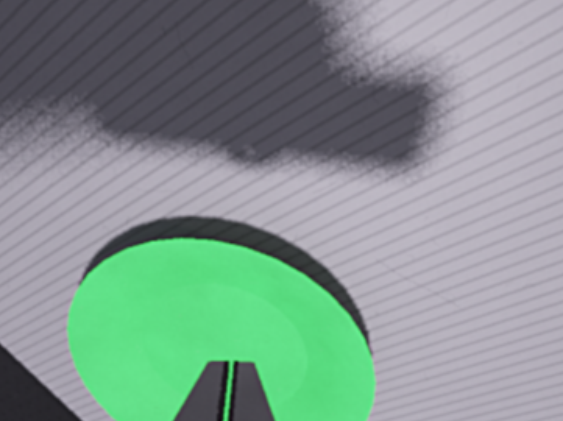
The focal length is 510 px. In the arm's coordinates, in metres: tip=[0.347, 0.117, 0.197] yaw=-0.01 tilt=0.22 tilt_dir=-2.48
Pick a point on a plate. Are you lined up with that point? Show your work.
Plate: at (220, 314)
Spot straight below the gripper: (291, 188)
Error right in the picture ≈ -0.041 m
Error up in the picture ≈ -0.090 m
Picture right, in the arm's axes = (cos(yaw), sin(yaw)) = (cos(-0.01), sin(-0.01)) = (1.000, -0.010)
Picture up, in the arm's axes = (-sin(yaw), cos(yaw)) = (0.010, 1.000)
Move = error right * picture right + error up * picture up = -0.041 * (1.000, -0.010) + (-0.090) * (0.010, 1.000) = (-0.042, -0.090) m
New position = tip + move = (0.347, 0.117) + (-0.042, -0.090) = (0.305, 0.027) m
Distance to move = sqrt((-0.042)^2 + (-0.090)^2) = 0.099 m
Lined up (within 0.02 m)? 0.099 >= 0.02, so no
